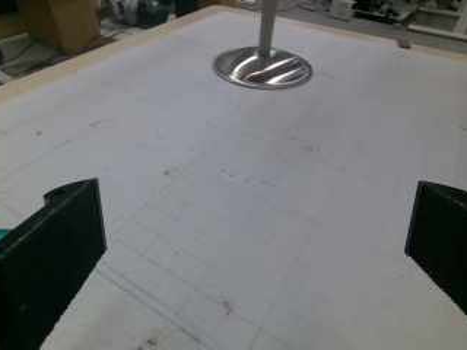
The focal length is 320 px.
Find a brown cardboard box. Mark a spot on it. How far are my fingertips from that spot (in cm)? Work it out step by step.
Where the fingertips would meet: pixel (250, 196), depth ≈ 11.4 cm
Brown cardboard box: pixel (60, 21), depth ≈ 184.7 cm
Ahead = object depth − fingertip depth = 184.7 − 11.4 = 173.3 cm
Right of the fingertips ≈ -96.7 cm
Down from the fingertips ≈ -91.4 cm
Total distance = √(ahead² + right² + down²) = √(173.3² + (-96.7)² + (-91.4)²) = 218.5 cm
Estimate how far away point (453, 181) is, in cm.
30.1
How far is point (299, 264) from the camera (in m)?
0.226
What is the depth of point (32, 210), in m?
0.253
